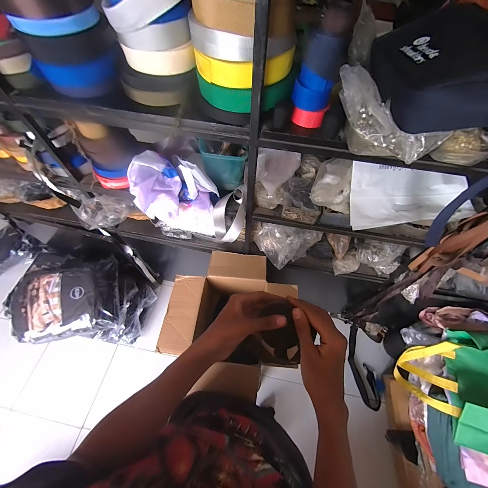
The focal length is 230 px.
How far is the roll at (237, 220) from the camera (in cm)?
73.5
